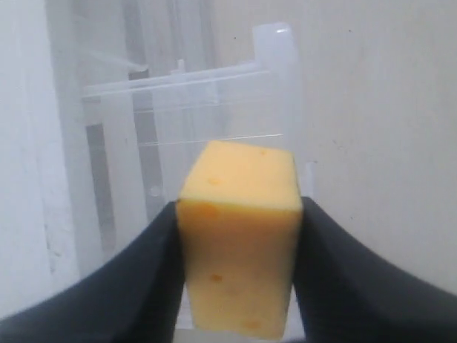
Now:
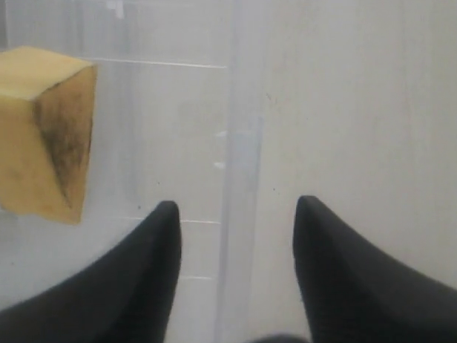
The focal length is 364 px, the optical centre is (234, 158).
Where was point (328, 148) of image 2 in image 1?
[386, 180]
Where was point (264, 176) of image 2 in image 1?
[335, 209]
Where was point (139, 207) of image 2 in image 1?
hidden
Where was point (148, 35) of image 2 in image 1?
[230, 111]
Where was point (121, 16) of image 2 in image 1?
[211, 103]
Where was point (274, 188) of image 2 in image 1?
[344, 219]
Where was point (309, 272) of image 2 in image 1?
on the gripper
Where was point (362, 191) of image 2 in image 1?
[424, 214]
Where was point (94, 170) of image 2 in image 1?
hidden
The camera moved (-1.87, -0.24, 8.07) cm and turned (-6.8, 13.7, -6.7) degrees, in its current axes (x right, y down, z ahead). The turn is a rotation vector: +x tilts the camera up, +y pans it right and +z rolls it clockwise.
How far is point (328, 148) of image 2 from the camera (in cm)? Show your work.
In image 1: (386, 180)
Lens distortion: small
Corrected for the turn = (386, 180) rotated by (6.8, -13.7, 6.7) degrees = (290, 148)
Parallax in x = 290 - 328 = -38 px
Pixels from centre = 290 - 234 = 56 px
Depth = (focal length × move right - pixels from centre × move ahead) / parallax = (364 × (-1.87) - 56 × 8.07) / (-38) = (-680.68 - 451.92) / (-38) = -1132.6 / (-38) = 29.8 cm
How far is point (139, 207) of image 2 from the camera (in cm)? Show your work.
In image 1: hidden, so can't triangulate
Depth by eye ≈ 32.4 cm
